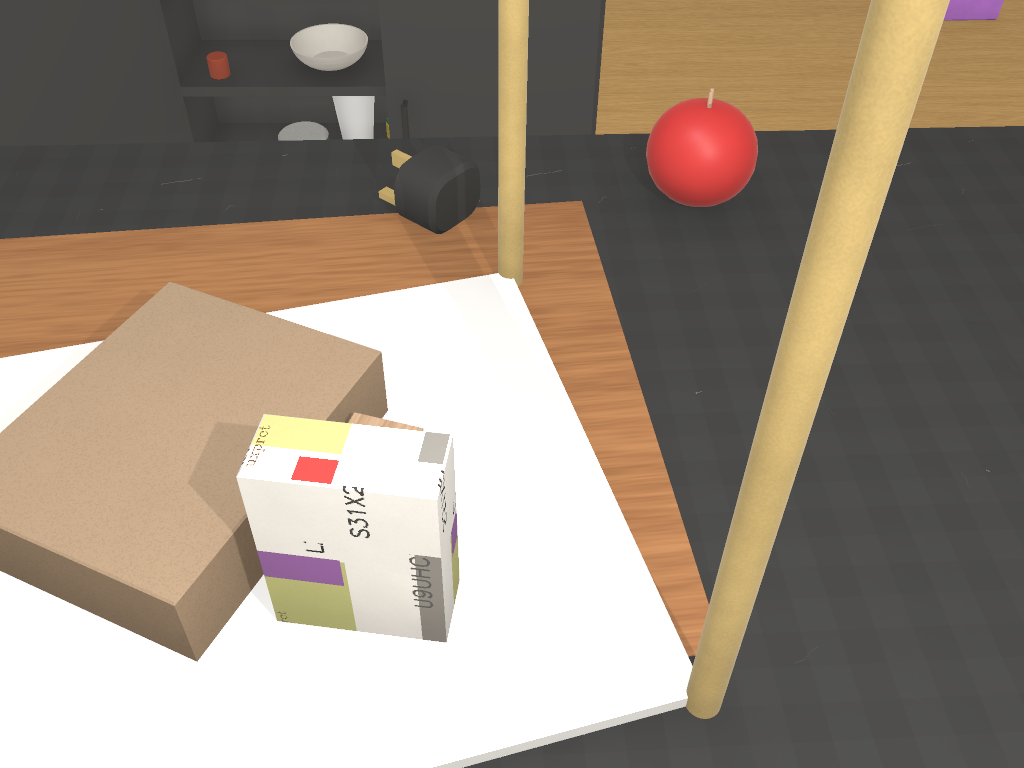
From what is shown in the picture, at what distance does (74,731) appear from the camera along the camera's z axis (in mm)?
332

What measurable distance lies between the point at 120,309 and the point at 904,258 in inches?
15.99

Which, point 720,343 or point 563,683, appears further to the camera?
point 720,343

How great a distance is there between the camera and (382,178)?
581 millimetres

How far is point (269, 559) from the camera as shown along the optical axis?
0.33 metres

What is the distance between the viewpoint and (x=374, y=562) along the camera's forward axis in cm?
32.7

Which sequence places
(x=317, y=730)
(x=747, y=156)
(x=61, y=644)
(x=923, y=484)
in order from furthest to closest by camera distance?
(x=747, y=156) → (x=923, y=484) → (x=61, y=644) → (x=317, y=730)

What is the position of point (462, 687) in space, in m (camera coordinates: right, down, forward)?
(-0.017, 0.105, 0.345)

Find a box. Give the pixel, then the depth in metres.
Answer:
(165, 461), 0.368 metres

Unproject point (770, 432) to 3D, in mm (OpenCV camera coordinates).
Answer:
(63, 12, 245)

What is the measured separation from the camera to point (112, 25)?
4.660 ft

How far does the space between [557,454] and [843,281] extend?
224 millimetres

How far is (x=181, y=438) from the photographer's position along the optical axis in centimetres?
37.6

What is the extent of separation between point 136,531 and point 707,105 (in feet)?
1.18

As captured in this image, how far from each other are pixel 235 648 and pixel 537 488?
0.13 m

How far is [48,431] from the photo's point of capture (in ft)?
1.24

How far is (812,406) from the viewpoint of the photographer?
0.776ft
